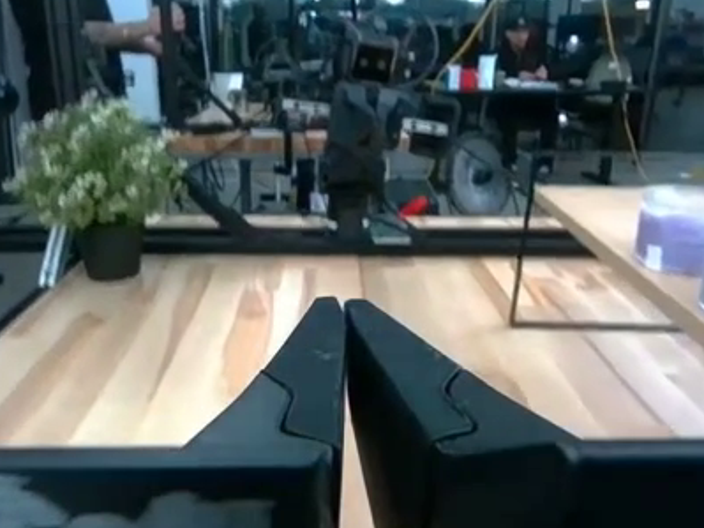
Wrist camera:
To give the purple candle more sideways clearance from the plant, which way should the purple candle be slid in the image, left or right? -> Right
Imagine a barrier running down the left edge of the frame. Which would be nearer to it sideways, the plant or the purple candle? -> The plant
Pulled directly away from the camera, would the plant lead the way ahead of the purple candle? -> Yes
Would `dist(the plant) > dist(the purple candle)` evaluate to true, with dist measured from the camera? -> Yes
